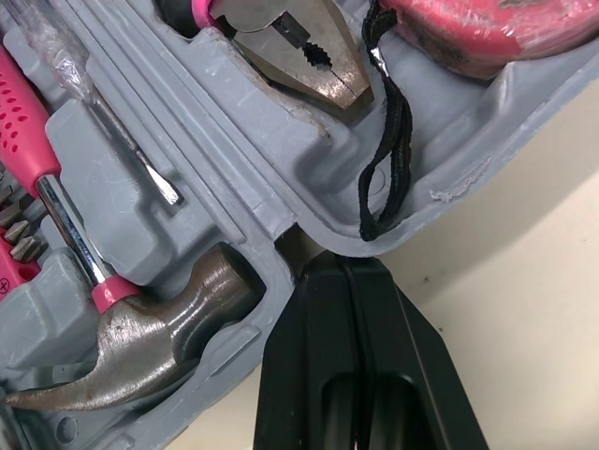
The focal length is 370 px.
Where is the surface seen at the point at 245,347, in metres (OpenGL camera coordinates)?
(-0.014, -0.029, -0.091)

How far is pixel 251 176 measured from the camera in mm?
98

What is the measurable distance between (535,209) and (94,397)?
0.129 meters

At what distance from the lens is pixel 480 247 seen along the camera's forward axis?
0.098 metres

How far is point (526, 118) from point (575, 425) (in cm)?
7.2

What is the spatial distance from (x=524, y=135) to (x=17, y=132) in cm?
15.1

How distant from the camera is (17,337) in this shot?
0.371 ft

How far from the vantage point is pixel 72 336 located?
0.111 m

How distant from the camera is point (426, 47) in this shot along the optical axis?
3.75 inches

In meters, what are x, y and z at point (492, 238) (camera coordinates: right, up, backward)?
(0.051, -0.003, -0.097)

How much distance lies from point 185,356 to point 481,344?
3.05 inches

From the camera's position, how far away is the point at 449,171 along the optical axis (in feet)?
0.268

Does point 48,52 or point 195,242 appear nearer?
point 195,242

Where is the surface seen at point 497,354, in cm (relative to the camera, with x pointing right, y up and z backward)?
(5.0, -3.2, -9.3)

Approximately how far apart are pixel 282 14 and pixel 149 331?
0.095 metres

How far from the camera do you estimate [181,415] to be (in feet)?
0.311

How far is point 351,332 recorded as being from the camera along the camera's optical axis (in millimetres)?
65

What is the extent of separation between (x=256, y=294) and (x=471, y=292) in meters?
0.056

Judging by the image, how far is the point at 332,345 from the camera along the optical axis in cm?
6.2

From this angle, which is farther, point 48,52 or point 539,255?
point 48,52
